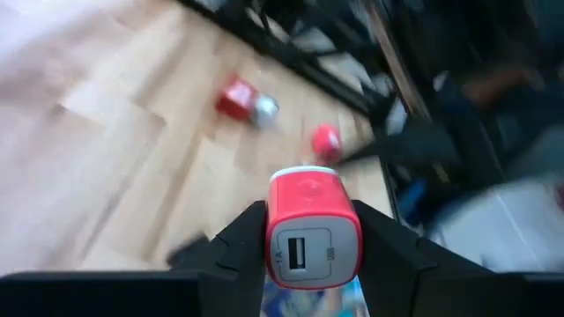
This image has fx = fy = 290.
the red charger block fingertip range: 2.8 cm.
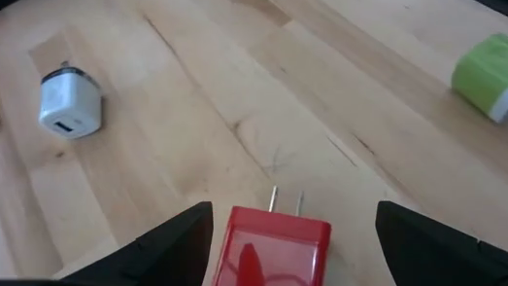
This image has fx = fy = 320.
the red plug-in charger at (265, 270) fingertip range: 3.4 cm.
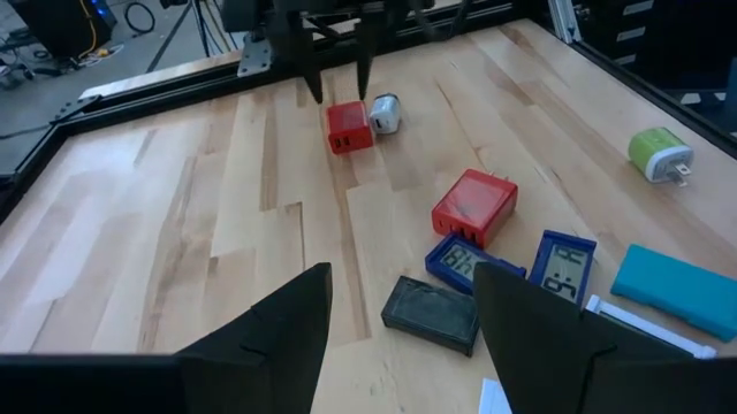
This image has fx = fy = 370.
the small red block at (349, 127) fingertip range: 30.4 cm.
